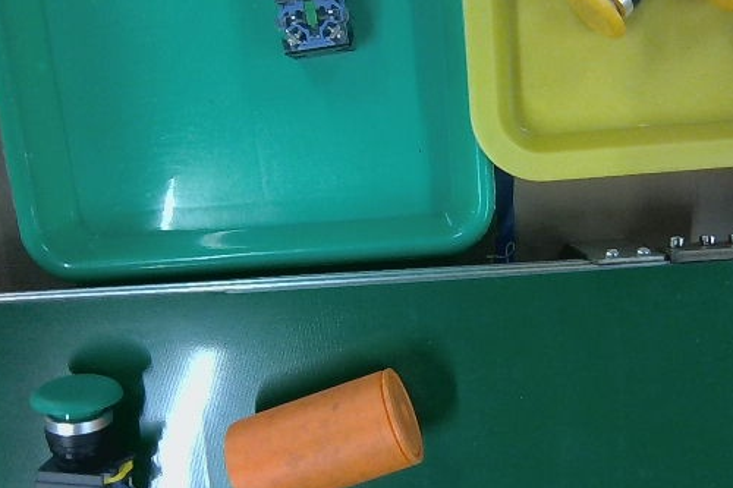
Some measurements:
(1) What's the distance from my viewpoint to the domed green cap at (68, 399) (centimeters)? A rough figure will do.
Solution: About 32 cm.
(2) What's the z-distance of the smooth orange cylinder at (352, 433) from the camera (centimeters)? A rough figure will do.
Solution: About 30 cm.
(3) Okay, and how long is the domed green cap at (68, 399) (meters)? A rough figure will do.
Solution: About 0.04 m.
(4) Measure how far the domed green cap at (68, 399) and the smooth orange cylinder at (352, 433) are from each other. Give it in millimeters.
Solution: About 137 mm.
